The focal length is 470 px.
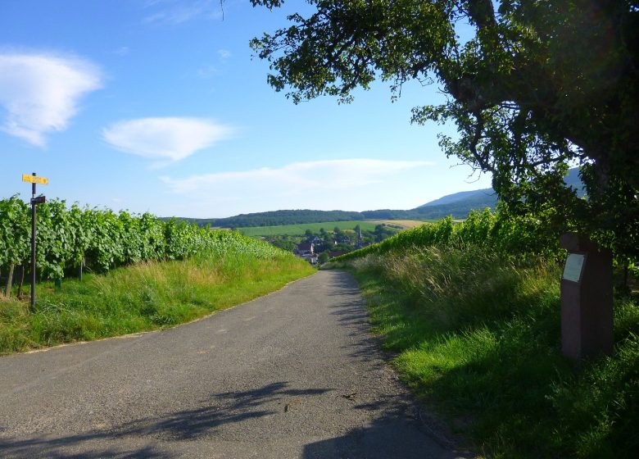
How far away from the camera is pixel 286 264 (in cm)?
3328

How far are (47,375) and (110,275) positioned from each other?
273 inches

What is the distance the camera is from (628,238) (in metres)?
4.27

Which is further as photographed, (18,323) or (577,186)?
(18,323)

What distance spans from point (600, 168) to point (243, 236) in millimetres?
33975

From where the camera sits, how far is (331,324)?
934 centimetres

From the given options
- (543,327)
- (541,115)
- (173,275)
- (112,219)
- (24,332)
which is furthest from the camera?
(112,219)

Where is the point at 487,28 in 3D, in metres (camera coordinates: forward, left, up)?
(4.74, -1.69, 2.03)

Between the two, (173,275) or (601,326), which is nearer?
(601,326)

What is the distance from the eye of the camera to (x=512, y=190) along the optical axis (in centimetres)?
530

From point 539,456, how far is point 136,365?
5016 millimetres

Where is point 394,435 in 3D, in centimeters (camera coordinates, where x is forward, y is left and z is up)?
(395, -63, -173)

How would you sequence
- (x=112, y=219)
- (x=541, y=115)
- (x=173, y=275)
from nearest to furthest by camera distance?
(x=541, y=115) < (x=173, y=275) < (x=112, y=219)

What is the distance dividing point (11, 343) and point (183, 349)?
8.96 ft

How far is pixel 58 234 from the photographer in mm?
12727

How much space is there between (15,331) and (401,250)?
61.9 ft

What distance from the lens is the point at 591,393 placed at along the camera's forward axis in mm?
3869

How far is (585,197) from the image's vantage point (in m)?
4.74

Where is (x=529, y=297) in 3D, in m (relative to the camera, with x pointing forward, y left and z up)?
(6.82, -3.05, -0.98)

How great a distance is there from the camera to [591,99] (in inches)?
144

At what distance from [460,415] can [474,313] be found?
3234 millimetres

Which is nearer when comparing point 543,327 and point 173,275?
point 543,327

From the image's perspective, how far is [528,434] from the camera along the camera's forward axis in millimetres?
3645
